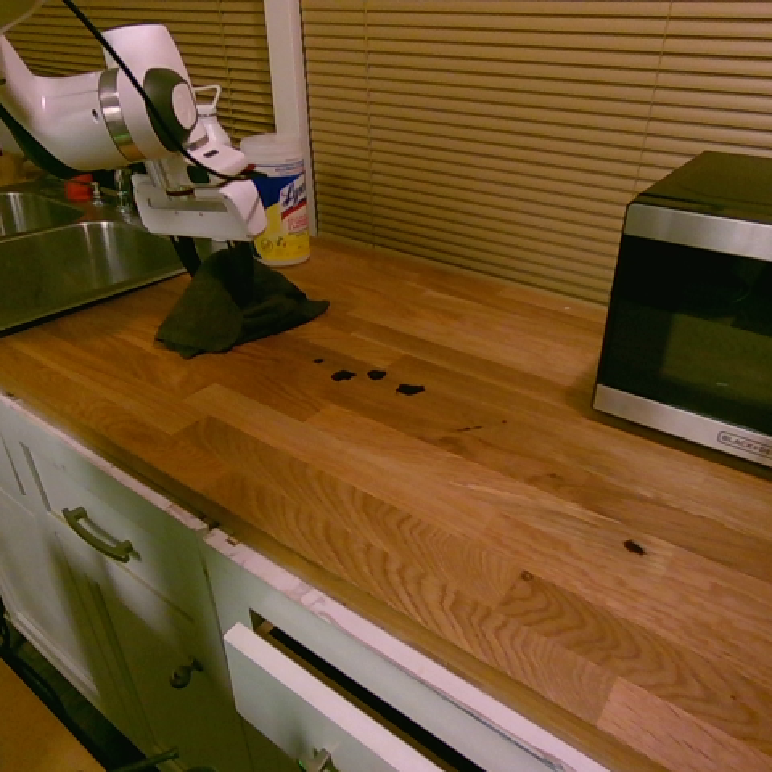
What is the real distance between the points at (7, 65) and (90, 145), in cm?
9.8
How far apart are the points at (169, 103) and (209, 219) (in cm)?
17.6
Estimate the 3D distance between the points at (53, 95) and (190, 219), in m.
0.217
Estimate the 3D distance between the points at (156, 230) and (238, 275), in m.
0.135
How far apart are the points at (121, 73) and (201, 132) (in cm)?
13.5
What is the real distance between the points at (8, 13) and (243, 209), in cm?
32.2
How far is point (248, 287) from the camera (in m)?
0.883
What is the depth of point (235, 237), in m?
0.818
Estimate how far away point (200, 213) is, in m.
0.822
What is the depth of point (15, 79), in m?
0.601
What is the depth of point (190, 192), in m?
0.802
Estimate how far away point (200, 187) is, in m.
0.782
